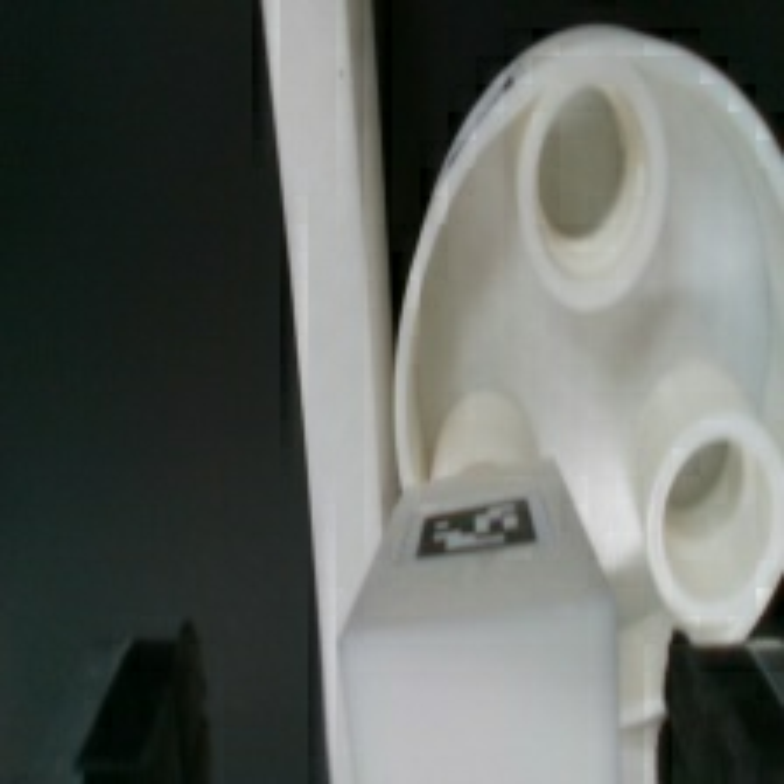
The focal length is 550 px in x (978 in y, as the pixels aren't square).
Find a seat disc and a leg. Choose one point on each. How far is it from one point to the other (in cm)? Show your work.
Seat disc: at (614, 351), depth ≈ 15.6 cm
Leg: at (491, 624), depth ≈ 7.1 cm
Offset across the image ≈ 5.4 cm
Depth offset = 15.6 - 7.1 = 8.5 cm
Straight-line distance = √(offset across the image² + depth offset²) = √(5.4² + 8.5²) = 10.1 cm
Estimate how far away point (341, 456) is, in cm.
15.3
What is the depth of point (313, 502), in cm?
15.7
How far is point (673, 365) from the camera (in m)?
0.154
